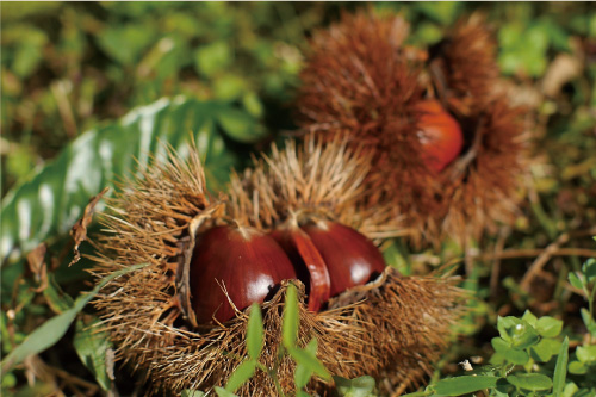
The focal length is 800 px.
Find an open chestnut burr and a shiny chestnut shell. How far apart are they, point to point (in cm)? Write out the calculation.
Open chestnut burr: pixel (422, 122), depth ≈ 26.0 cm
Shiny chestnut shell: pixel (234, 271), depth ≈ 20.9 cm
Gap across the image ≈ 7.2 cm
Depth gap = 26.0 − 20.9 = 5.1 cm
Distance = √(gap across the image² + depth gap²) = √(7.2² + 5.1²) = 8.8 cm
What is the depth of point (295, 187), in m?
0.240
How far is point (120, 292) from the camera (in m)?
0.213
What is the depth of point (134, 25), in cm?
34.8
